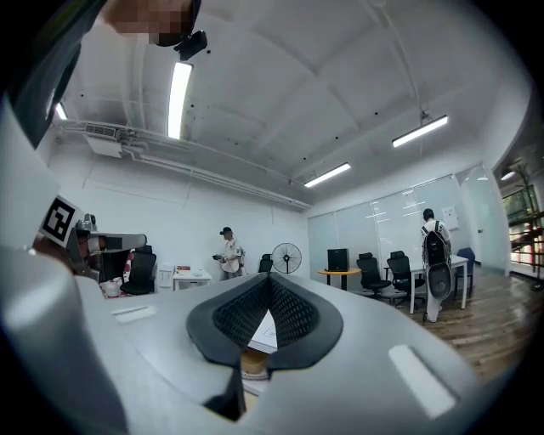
> From where the camera stands, is the spot at pixel (342, 112) or the spot at pixel (315, 156) closer? Reply in plain English.
The spot at pixel (342, 112) is nearer the lens.
> depth check: the spot at pixel (379, 265) vs the spot at pixel (352, 206), which is farther
Reply in plain English.
The spot at pixel (352, 206), by depth.
> I want to know how far the spot at pixel (299, 256) is from the camera. Roughly is fine. Reply in plain English.
11 feet or so.
> Okay, the spot at pixel (320, 237) versus the spot at pixel (324, 155): which one's closer to the camera? Reply in plain English.
The nearer one is the spot at pixel (324, 155).
